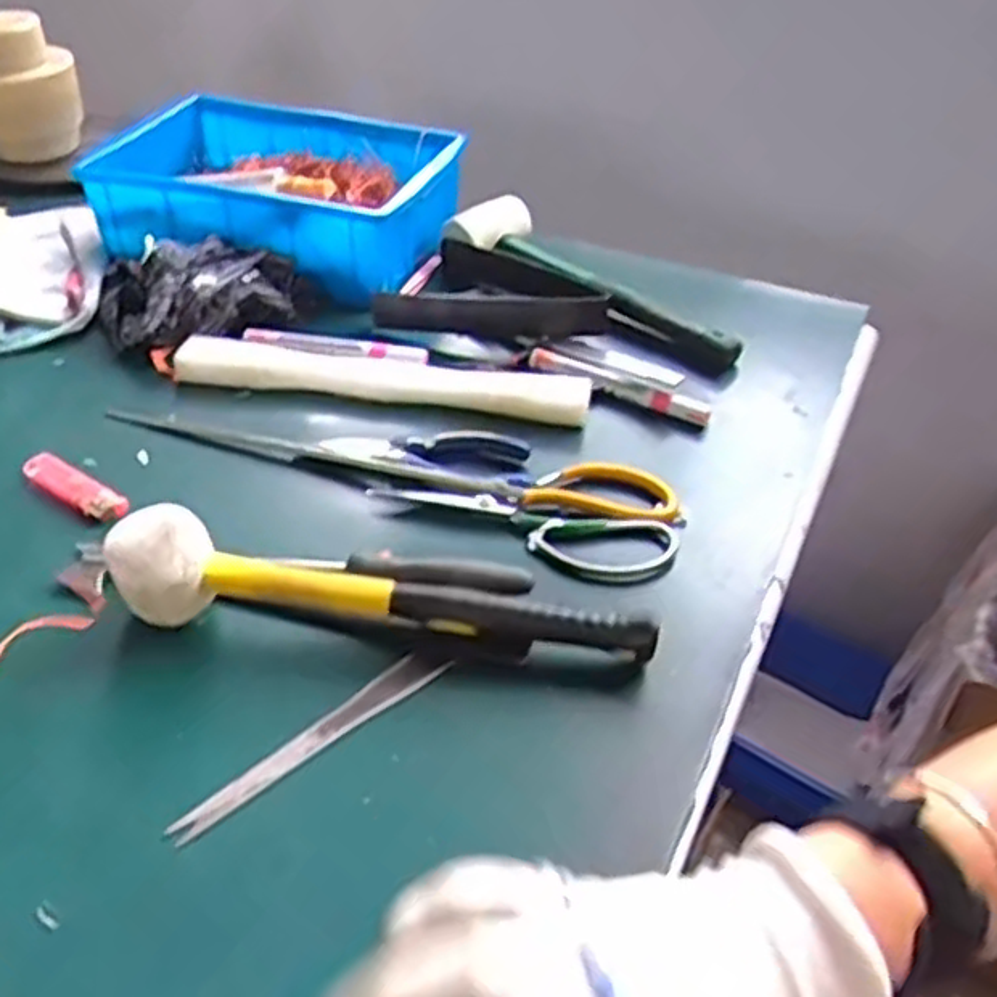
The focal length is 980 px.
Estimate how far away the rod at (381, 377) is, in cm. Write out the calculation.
Edges: (173, 356), (589, 405)
Physical size ≈ 30.5 cm
Size in the image = sqrt((589 - 173)^2 + (405 - 356)^2) = 419 px
Depth = focal length * physical size / size in the image = 980 * 30.5 / 419 = 71.3 cm
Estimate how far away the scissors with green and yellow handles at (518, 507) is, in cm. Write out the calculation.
Edges: (304, 457), (678, 503)
Physical size ≈ 23.9 cm
Size in the image = sqrt((678 - 304)^2 + (503 - 457)^2) = 377 px
Depth = focal length * physical size / size in the image = 980 * 23.9 / 377 = 62.1 cm
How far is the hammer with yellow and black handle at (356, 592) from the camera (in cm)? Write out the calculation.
Edges: (108, 578), (658, 623)
Physical size ≈ 28.8 cm
Size in the image = sqrt((658 - 108)^2 + (623 - 578)^2) = 552 px
Depth = focal length * physical size / size in the image = 980 * 28.8 / 552 = 51.1 cm
